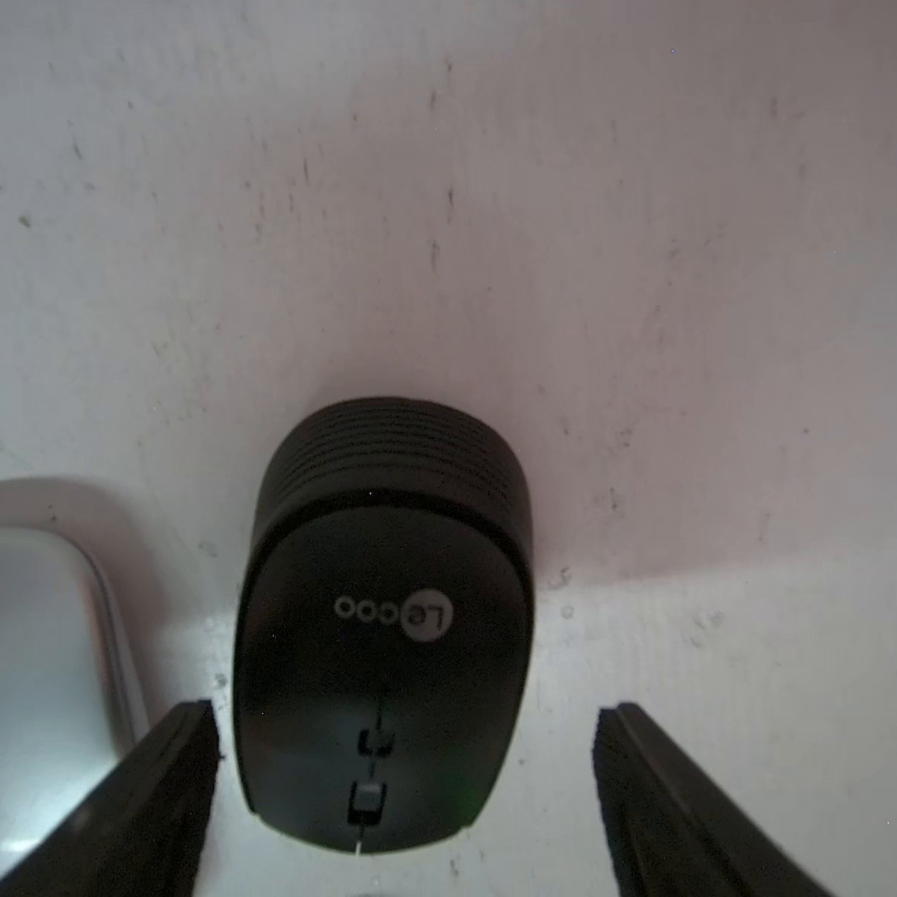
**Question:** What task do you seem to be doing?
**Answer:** I seem to be lining up my gripper to pick up a computer mouse.

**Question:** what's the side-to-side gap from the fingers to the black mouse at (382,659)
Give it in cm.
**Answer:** 0.7 cm left

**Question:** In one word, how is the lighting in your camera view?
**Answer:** Dim

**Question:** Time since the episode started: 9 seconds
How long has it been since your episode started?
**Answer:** 9 seconds

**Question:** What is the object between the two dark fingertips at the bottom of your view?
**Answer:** It is a black computer mouse.

